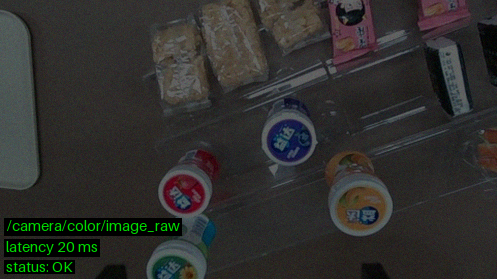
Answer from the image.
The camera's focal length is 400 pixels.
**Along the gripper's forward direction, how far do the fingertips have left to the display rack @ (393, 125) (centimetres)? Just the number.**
41.0

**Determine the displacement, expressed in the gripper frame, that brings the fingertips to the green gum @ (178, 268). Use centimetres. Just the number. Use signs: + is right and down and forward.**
-8.1, 10.4, 20.9

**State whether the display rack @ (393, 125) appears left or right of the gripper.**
right

